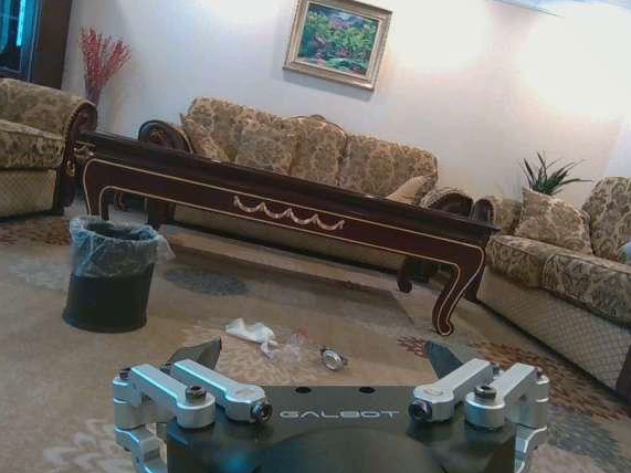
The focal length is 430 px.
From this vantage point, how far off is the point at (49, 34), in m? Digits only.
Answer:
3.340
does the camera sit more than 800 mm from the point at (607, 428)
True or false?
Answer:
True
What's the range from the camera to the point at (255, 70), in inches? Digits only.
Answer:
145.6
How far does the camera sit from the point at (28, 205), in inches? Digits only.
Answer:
81.8
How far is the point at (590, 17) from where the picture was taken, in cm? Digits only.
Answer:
375.4
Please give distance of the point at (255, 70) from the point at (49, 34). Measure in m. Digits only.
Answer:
1.619
